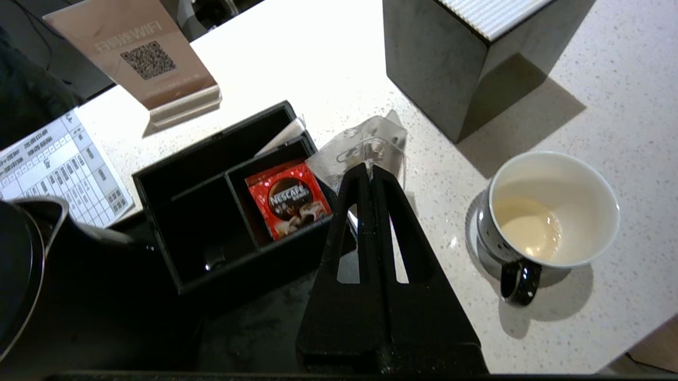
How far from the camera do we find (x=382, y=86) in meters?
0.426

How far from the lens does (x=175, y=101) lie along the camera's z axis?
1.489ft

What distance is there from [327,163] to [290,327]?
0.240 m

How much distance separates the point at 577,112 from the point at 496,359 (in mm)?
283

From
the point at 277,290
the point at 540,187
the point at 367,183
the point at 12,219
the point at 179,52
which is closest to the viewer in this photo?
the point at 367,183

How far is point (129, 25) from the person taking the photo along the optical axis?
0.350 metres

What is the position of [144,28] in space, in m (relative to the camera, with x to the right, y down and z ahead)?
(-0.206, -0.176, 0.359)

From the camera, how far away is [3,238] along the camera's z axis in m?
0.200

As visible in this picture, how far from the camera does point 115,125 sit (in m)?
0.462

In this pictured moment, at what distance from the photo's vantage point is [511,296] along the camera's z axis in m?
0.264

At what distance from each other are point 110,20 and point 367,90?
11.10 inches

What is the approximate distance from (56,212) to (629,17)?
622 mm

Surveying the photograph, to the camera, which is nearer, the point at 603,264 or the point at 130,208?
the point at 603,264

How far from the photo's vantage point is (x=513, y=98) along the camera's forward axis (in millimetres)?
374

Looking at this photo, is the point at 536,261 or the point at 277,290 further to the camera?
the point at 277,290

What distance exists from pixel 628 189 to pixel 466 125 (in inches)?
6.96

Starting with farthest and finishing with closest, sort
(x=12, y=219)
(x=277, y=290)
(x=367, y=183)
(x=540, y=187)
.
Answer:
(x=277, y=290) → (x=540, y=187) → (x=12, y=219) → (x=367, y=183)

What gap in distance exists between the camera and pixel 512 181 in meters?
0.294

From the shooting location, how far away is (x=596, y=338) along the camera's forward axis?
11.95 inches

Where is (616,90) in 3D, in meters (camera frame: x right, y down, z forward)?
(0.317, -0.120, 0.387)

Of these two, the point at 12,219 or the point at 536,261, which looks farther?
the point at 536,261

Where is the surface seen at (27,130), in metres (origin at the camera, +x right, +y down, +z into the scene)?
(-0.567, -0.119, 0.617)

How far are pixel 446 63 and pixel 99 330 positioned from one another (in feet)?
1.131
